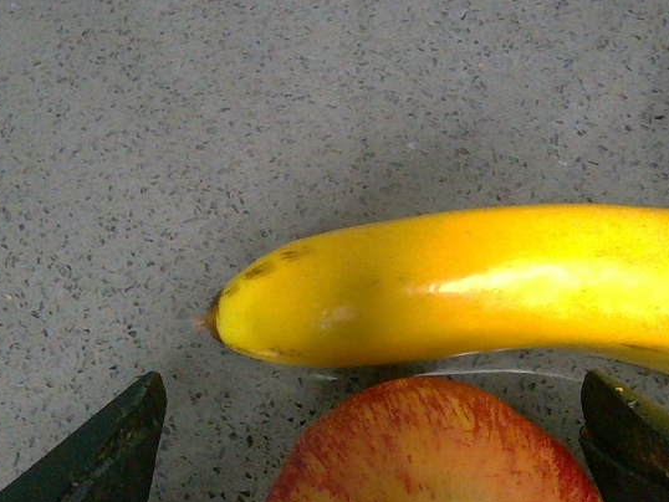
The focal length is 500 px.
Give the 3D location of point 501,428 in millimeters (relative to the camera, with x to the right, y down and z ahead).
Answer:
(26, 28, 77)

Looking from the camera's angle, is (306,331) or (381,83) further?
(381,83)

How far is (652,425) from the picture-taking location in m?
0.080

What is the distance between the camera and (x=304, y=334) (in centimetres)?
10.8

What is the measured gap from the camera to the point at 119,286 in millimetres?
149

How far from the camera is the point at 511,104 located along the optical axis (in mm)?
165

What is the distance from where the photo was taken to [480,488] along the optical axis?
7.0 cm

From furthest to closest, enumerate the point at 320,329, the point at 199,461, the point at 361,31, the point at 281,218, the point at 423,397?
the point at 361,31, the point at 281,218, the point at 199,461, the point at 320,329, the point at 423,397

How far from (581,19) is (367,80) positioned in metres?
0.077

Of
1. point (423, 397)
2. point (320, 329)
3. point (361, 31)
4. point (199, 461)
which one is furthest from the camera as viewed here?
point (361, 31)

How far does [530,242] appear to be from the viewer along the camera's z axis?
0.343 ft

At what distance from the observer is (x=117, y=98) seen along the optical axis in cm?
17.8

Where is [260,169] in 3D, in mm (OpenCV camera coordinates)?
(-24, -26, 162)

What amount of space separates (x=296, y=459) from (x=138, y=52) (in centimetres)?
16.6

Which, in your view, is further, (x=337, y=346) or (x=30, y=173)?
(x=30, y=173)

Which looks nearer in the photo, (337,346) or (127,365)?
(337,346)

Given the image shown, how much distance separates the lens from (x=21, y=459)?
131mm

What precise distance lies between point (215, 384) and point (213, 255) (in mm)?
39

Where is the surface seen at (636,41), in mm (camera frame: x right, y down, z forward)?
(101, -70, 171)

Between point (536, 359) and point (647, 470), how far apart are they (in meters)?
0.054

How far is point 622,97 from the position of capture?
0.535 feet

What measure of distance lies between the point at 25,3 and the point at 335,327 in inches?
7.74

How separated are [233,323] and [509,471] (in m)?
0.066
